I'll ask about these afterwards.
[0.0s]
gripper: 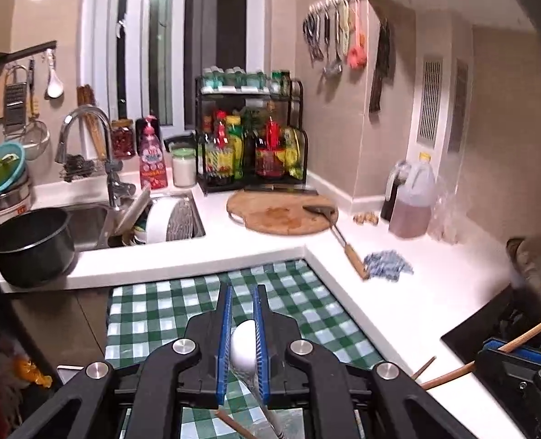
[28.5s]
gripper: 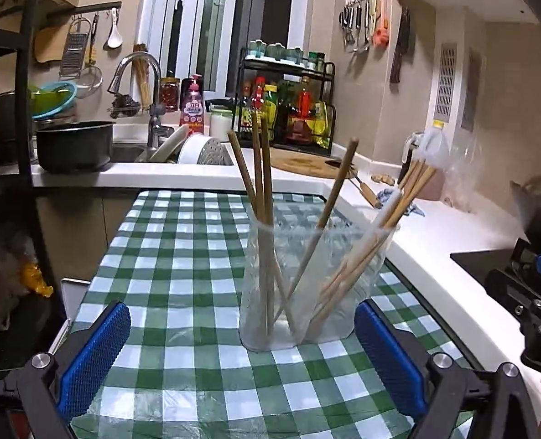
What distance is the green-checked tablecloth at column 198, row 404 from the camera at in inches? approx. 8.2 inches
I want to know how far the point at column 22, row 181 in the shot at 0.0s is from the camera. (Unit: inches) approx. 28.7 inches
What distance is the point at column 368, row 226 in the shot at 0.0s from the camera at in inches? approx. 32.4 inches
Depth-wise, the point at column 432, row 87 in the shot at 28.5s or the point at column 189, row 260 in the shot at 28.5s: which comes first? the point at column 189, row 260 in the shot at 28.5s
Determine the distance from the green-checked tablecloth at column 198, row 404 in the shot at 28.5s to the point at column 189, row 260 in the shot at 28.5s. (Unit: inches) approx. 9.6 inches
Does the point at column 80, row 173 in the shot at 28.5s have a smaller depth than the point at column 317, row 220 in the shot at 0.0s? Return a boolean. true
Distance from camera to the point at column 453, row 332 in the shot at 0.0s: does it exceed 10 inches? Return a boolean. true
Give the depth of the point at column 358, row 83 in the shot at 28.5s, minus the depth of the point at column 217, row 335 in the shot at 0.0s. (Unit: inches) 33.6 inches
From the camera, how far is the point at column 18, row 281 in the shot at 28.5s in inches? approx. 22.4 inches
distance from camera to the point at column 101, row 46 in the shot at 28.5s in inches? approx. 34.7 inches
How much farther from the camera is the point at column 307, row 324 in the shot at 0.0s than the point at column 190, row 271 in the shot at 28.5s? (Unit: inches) 5.4 inches
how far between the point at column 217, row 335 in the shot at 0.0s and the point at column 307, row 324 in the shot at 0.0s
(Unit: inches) approx. 19.3 inches
